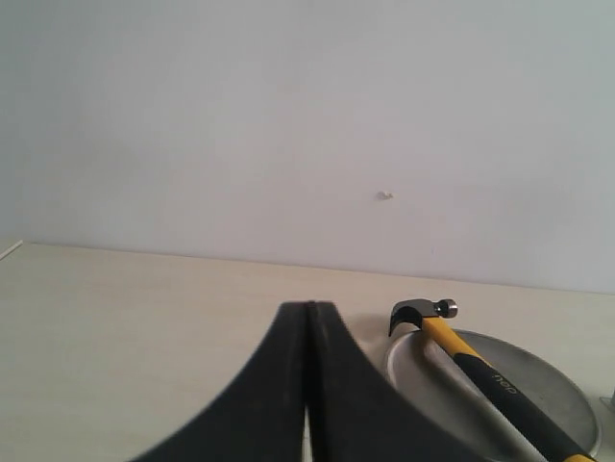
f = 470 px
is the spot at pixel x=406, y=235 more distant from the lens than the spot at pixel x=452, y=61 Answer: yes
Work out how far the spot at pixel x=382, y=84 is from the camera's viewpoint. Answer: I'd say 61.8 cm.
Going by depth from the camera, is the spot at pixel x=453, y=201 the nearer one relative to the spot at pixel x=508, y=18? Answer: no
